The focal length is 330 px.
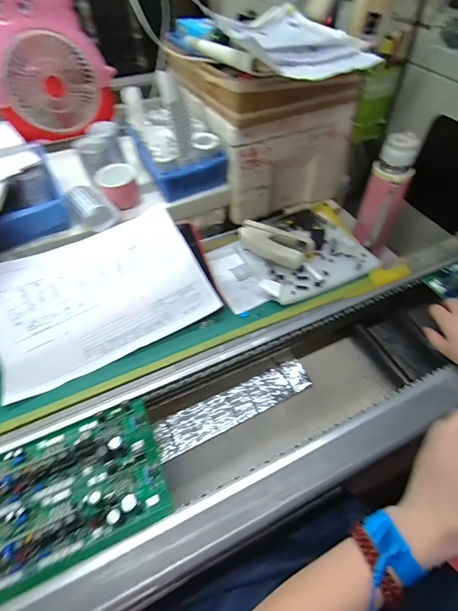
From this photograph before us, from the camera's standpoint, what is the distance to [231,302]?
0.496 m

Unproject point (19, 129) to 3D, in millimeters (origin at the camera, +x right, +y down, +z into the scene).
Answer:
(-463, -389, 722)

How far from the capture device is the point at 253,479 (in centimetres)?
35.2

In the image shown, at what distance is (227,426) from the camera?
496mm

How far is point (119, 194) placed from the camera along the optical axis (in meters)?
0.557

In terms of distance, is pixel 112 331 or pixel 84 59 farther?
pixel 84 59

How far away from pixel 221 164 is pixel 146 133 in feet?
0.454

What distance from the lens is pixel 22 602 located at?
297 mm

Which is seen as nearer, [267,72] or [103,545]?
[103,545]

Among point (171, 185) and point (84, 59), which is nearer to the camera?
point (171, 185)

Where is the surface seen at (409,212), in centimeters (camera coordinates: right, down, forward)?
(39.4, -20.3, 71.1)

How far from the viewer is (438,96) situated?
0.611 m

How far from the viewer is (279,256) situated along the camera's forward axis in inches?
19.87

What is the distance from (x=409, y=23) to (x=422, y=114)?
0.182 meters

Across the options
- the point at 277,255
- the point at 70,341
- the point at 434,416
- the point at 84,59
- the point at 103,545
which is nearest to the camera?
the point at 103,545

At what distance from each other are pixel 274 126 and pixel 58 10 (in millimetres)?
473

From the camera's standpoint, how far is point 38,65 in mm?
664

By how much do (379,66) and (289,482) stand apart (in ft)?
2.183

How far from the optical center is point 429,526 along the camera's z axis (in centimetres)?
27.3

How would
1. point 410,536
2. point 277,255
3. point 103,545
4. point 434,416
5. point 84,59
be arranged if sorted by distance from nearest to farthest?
1. point 410,536
2. point 103,545
3. point 434,416
4. point 277,255
5. point 84,59

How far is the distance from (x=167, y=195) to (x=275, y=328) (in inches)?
12.12

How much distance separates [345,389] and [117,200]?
0.491m

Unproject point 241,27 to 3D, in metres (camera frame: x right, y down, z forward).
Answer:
(0.022, -0.465, 0.537)
